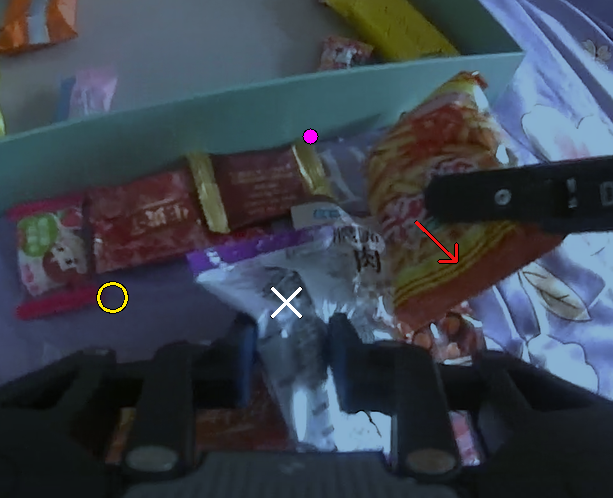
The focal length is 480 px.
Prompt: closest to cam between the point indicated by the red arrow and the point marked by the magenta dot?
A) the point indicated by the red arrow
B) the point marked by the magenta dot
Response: A

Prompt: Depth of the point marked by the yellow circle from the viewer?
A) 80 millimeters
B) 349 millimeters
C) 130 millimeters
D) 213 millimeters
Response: D

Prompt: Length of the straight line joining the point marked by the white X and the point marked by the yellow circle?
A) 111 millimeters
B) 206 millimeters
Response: A

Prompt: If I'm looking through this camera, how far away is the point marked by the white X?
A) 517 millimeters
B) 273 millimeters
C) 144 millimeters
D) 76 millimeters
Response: C

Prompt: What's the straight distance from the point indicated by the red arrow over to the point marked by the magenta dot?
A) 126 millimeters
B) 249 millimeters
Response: A

